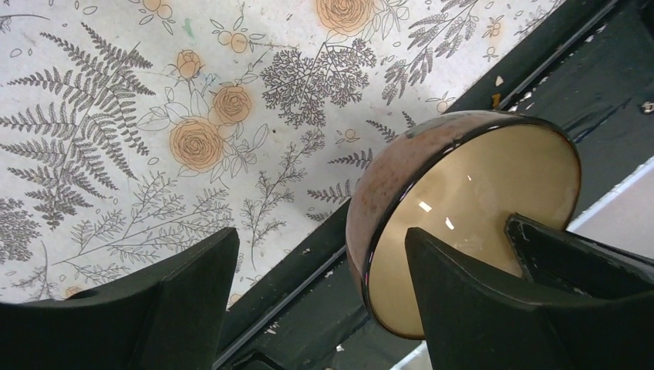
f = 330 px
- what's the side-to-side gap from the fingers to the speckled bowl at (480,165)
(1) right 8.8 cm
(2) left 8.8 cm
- (1)
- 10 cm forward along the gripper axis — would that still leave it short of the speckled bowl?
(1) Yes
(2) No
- (2)
